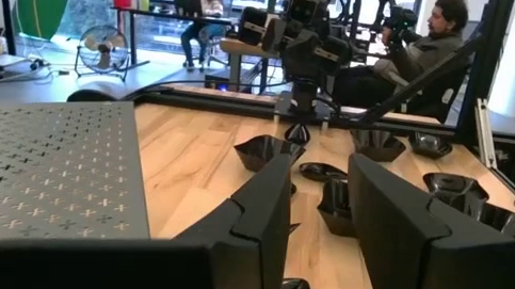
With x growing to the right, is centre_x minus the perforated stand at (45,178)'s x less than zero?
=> no
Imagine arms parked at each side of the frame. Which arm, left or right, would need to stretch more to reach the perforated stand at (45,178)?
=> right
